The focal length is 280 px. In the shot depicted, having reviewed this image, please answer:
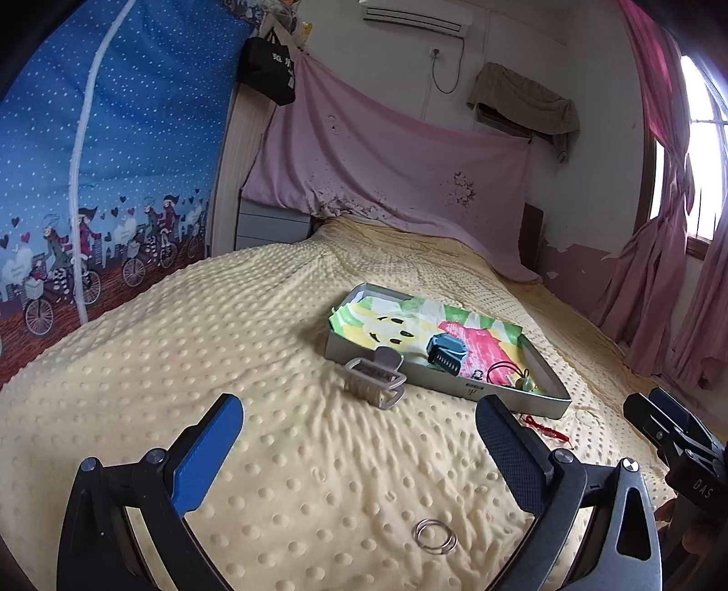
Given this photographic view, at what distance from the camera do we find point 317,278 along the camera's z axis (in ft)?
1.810

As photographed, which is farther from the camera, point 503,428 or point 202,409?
point 202,409

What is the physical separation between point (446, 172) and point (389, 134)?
0.435m

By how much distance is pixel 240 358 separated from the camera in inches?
10.86

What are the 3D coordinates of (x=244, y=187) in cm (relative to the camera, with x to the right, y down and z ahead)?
(-62.6, -70.5, 131.1)

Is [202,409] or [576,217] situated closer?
[202,409]

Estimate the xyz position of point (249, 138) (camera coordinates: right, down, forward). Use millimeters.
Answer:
(-593, -961, 1203)

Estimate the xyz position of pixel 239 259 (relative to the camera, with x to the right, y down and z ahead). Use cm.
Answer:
(-25.4, -12.1, 54.4)

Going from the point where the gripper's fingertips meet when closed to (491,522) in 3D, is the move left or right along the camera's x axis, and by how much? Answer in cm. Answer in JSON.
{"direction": "right", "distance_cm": 10.7}

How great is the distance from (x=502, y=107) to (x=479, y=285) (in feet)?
4.525

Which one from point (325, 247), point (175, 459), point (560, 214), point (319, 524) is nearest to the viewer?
point (175, 459)

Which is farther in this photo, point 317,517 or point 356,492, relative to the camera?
point 356,492

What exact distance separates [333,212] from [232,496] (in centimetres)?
138.4

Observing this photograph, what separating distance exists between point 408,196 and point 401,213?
22.1 cm

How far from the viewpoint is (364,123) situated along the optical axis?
4.804ft

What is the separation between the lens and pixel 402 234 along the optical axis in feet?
4.396

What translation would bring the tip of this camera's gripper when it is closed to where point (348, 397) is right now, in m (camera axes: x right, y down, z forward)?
(-0.011, 0.045, 0.139)

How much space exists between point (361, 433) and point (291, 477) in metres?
0.076

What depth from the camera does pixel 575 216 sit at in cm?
128.1

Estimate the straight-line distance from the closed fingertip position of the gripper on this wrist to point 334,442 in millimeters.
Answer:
109

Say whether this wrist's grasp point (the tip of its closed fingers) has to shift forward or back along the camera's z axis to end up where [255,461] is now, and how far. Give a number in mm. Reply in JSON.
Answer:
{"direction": "forward", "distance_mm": 44}

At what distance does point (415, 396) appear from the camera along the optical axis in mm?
291

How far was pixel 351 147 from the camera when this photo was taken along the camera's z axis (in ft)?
4.837

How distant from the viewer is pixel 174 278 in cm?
38.9

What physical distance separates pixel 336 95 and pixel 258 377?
1.875 m

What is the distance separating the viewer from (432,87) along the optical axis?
1.377 metres

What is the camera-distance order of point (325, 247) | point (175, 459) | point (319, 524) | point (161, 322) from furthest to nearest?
point (325, 247) → point (161, 322) → point (319, 524) → point (175, 459)
